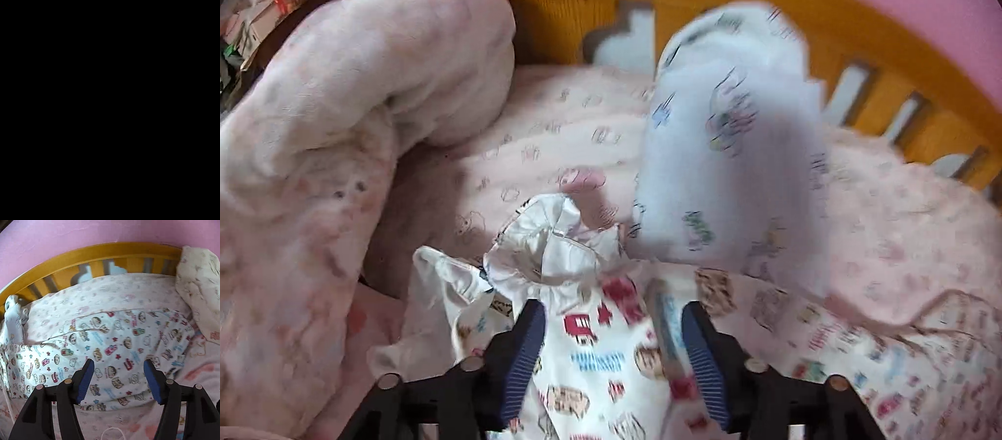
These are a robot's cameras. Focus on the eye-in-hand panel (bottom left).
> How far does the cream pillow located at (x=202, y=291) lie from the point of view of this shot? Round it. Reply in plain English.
It's 0.22 metres away.
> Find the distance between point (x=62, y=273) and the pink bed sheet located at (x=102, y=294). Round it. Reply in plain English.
About 0.20 metres, straight-line.
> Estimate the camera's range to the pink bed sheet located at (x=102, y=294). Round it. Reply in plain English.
It's about 0.33 metres away.
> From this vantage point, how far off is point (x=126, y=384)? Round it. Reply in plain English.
Around 0.23 metres.
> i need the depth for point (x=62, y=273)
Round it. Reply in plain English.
Maybe 0.33 metres.
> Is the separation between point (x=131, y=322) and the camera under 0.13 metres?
No
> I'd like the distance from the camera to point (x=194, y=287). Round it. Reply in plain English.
Point (x=194, y=287) sits about 0.25 metres away.
